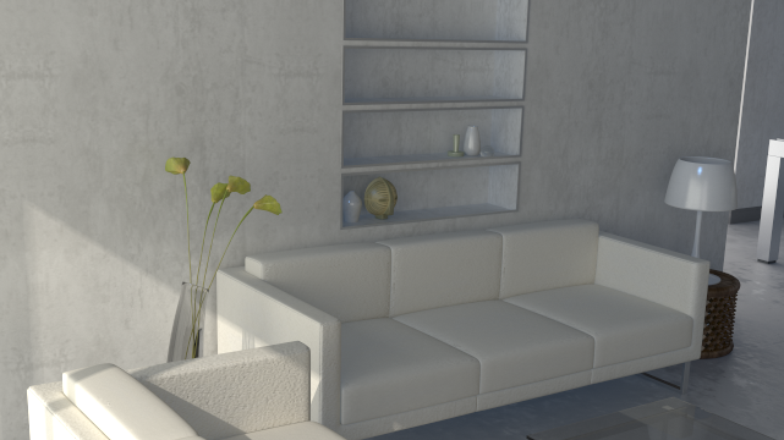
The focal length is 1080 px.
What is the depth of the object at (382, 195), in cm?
462.5
